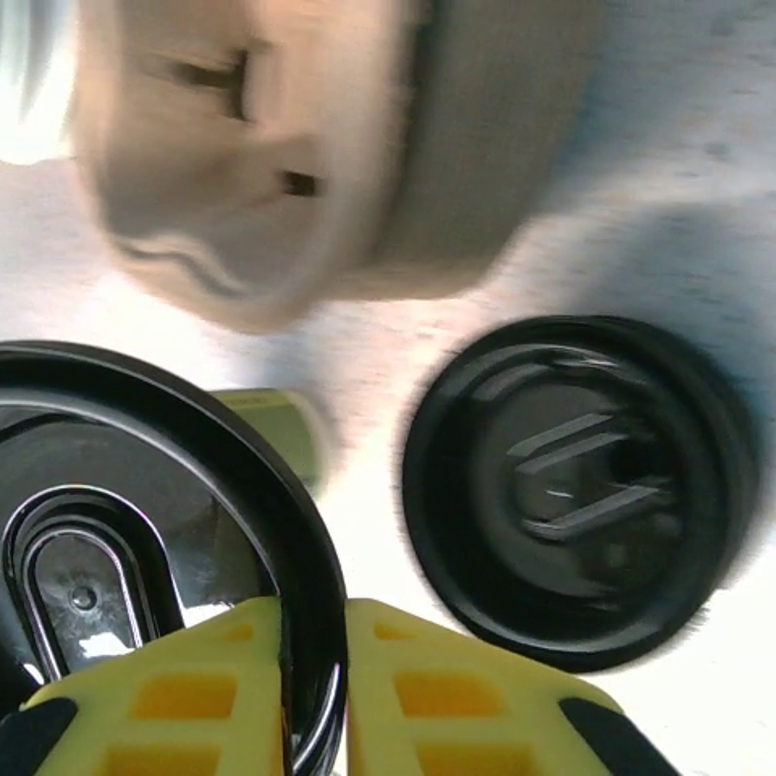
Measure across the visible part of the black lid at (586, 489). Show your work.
Actual size ≈ 8.5 cm
Edges: (413, 424), (738, 547)
Apparent size = sqrt((738 - 413)^2 + (547 - 424)^2) = 347 px
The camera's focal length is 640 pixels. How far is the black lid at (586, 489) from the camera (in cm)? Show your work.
Distance from the camera = focal length * actual size / apparent size = 640 * 8.5 / 347 = 15.7 cm
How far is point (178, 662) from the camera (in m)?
0.070
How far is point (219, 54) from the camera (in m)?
0.169
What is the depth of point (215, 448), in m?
0.084
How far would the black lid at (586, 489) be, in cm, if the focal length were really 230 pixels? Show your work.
Distance from the camera = focal length * actual size / apparent size = 230 * 8.5 / 347 = 5.6 cm
